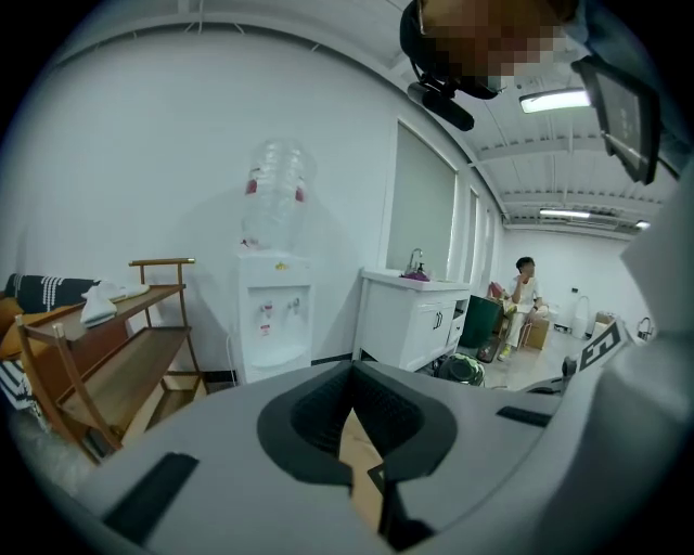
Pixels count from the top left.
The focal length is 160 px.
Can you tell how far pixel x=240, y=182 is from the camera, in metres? 0.739 m
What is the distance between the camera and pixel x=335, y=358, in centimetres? 121.8 cm
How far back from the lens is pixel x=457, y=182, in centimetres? 209.6 cm
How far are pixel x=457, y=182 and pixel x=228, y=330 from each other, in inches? 128.9 in
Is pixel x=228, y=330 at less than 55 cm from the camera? no
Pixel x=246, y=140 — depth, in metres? 0.695 m
